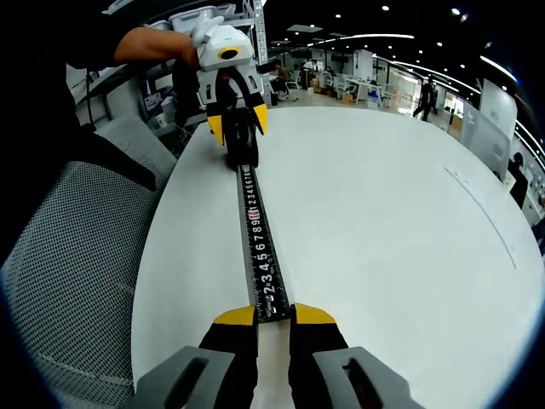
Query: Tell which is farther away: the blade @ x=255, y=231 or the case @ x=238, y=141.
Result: The case.
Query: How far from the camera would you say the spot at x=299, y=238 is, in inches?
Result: Roughly 6.8 in.
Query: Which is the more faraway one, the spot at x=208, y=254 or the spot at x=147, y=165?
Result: The spot at x=147, y=165.
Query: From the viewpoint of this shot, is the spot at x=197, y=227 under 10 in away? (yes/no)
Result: Yes.
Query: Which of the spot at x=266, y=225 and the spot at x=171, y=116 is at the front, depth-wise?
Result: The spot at x=266, y=225.
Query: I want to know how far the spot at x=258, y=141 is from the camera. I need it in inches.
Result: Roughly 12.9 in.
